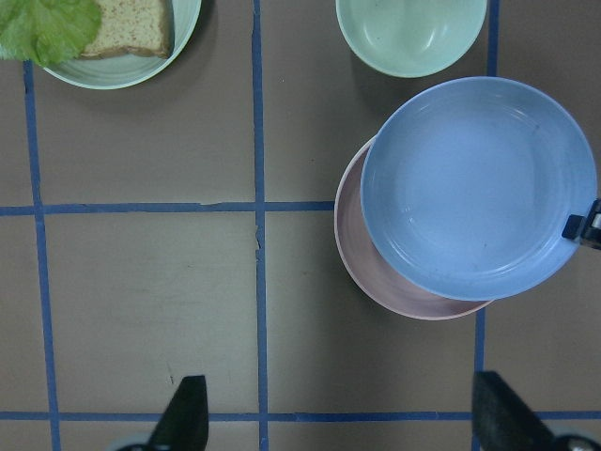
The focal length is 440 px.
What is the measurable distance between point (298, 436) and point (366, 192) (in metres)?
0.297

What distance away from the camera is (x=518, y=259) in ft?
1.298

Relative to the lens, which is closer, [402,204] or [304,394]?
[402,204]

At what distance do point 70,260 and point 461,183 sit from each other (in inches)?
16.26

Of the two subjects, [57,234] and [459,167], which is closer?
[459,167]

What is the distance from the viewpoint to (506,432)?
0.371ft

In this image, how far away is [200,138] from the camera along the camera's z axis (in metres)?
0.462

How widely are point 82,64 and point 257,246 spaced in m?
0.258

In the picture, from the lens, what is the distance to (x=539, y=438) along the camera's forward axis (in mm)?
102

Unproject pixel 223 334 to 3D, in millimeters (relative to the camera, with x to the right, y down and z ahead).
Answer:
(-94, 121, 487)

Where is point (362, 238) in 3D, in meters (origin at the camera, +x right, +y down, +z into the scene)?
(0.057, 0.014, 0.458)

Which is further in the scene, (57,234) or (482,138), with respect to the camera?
(57,234)

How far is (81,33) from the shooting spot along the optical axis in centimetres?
42.5

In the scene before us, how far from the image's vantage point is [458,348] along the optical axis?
486 millimetres

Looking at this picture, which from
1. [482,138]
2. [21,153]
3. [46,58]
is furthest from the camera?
[21,153]

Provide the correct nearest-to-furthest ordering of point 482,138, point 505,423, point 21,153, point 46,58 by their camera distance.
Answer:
point 505,423, point 482,138, point 46,58, point 21,153

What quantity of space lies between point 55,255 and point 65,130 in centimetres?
13.5

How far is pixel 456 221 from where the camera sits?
0.406 metres

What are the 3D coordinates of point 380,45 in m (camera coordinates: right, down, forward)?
(0.072, -0.179, 0.439)

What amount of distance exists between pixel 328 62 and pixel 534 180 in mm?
229

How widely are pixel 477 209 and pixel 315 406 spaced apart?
0.279 m

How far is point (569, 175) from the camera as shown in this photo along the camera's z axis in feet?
1.208

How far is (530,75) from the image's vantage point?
1.468 feet
